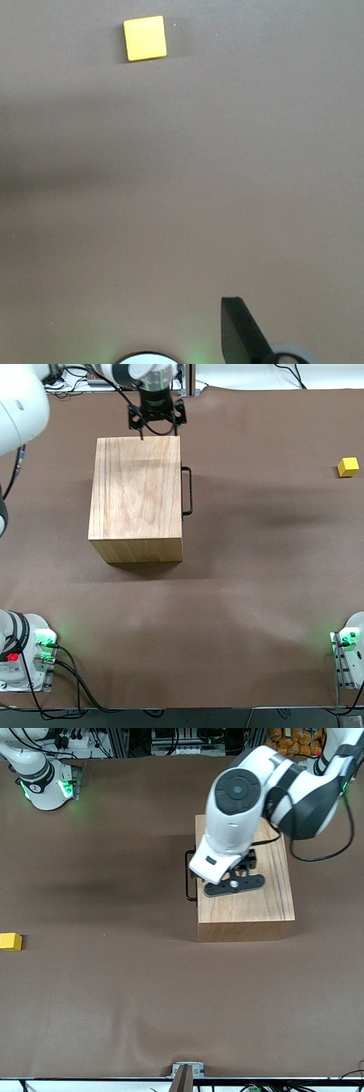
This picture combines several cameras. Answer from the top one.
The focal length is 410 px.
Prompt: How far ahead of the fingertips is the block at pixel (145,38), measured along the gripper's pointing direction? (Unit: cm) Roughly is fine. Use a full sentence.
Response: Ignoring sideways offset, the block at pixel (145,38) is ahead of the fingertips along the approach axis by 38 centimetres.

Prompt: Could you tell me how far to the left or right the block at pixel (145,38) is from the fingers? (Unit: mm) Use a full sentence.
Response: In the left-right direction, the block at pixel (145,38) is displaced from the claw by 36 millimetres to the right.

